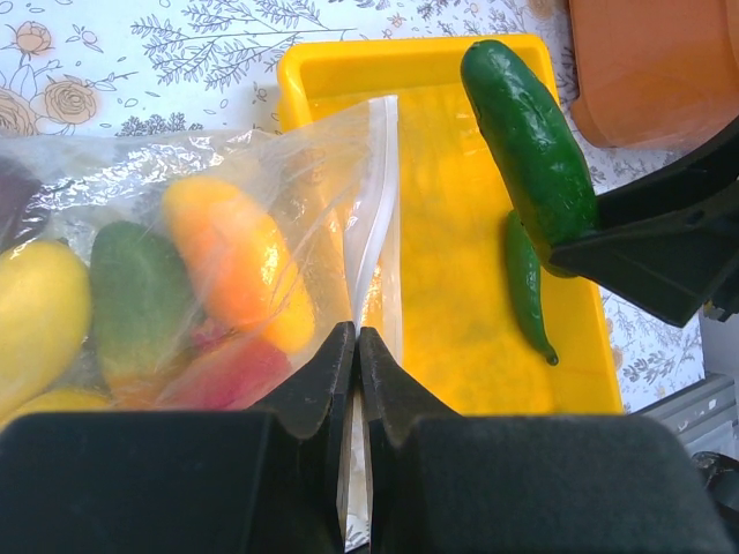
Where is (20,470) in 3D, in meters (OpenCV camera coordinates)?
(-0.023, 0.013, 0.031)

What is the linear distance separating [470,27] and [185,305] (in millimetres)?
369

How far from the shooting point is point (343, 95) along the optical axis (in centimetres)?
35.4

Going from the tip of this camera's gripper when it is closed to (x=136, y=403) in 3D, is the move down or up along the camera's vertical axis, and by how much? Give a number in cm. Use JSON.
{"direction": "down", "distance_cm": 4.6}

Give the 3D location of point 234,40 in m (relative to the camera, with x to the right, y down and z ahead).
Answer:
(-0.090, -0.172, 0.321)

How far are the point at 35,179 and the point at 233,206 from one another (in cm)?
10.8

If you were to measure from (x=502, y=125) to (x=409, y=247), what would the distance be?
0.163m

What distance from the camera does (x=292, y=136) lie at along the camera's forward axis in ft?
0.925

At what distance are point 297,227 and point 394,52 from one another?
0.143 m

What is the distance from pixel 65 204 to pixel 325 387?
23.5 cm

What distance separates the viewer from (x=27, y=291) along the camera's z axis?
8.49 inches

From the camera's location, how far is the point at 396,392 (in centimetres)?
8.9

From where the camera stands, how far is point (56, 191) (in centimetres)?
25.0

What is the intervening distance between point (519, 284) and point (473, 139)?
0.142m

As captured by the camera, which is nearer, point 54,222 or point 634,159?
point 54,222

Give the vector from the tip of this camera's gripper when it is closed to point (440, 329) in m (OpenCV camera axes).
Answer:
(0.072, 0.024, 0.249)

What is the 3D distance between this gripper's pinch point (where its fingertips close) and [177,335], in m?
0.133

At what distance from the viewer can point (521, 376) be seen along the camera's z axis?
0.441 metres

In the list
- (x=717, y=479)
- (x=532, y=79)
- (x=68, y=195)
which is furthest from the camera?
(x=717, y=479)

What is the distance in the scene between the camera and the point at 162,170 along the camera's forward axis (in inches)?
11.26

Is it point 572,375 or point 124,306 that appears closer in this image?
point 124,306

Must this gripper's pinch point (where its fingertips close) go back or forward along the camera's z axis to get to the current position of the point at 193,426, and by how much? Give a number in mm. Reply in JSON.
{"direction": "back", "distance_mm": 116}

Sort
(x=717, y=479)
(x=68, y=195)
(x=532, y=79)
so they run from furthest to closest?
(x=717, y=479) → (x=68, y=195) → (x=532, y=79)

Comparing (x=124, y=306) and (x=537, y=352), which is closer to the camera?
(x=124, y=306)

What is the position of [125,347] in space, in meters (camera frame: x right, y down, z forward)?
(-0.122, 0.035, 0.233)

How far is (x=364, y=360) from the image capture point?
11.0 centimetres

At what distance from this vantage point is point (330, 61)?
11.54 inches
